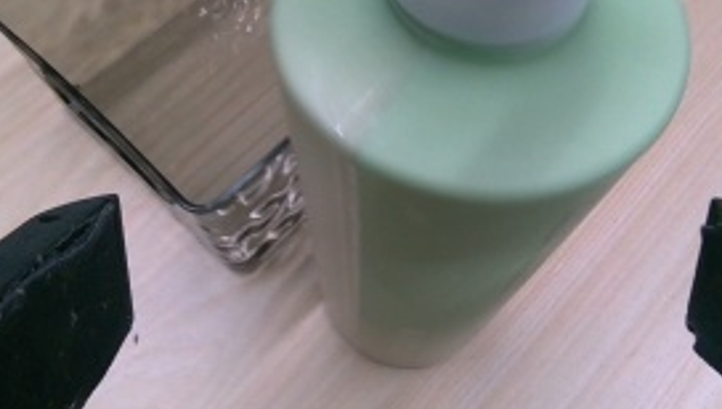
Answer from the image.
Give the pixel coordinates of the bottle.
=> 457,134
